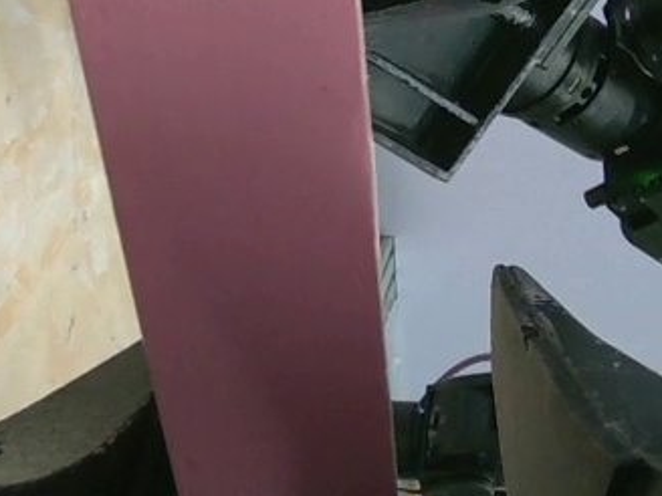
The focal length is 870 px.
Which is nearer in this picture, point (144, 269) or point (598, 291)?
point (144, 269)

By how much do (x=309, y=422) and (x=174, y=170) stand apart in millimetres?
27

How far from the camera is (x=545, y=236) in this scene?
0.952m

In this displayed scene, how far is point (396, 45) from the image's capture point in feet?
0.928

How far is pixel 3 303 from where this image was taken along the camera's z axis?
27.6 cm

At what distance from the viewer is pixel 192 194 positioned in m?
0.073

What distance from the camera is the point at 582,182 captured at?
91.7 cm

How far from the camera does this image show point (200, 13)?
0.218 ft

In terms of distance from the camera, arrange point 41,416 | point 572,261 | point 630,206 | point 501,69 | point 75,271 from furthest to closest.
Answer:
point 572,261, point 630,206, point 75,271, point 501,69, point 41,416

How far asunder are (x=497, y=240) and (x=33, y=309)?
2.396ft

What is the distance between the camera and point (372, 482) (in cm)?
8.5

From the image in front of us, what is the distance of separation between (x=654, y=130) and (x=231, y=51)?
1.201ft

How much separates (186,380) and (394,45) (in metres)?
0.220

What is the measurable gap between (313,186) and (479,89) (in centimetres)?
23.8

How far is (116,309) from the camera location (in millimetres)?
349

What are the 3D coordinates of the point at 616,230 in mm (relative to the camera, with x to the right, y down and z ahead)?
(309, -19, 932)

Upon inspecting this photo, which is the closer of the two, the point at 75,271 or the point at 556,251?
the point at 75,271

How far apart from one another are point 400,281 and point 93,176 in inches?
28.00

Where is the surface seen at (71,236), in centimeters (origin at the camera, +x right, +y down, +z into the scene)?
(-9.2, -0.5, 31.4)

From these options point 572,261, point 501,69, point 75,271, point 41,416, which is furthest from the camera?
point 572,261

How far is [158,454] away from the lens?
85 millimetres

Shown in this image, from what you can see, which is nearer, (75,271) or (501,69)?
(501,69)

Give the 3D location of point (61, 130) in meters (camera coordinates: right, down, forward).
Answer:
(-0.093, -0.041, 0.304)
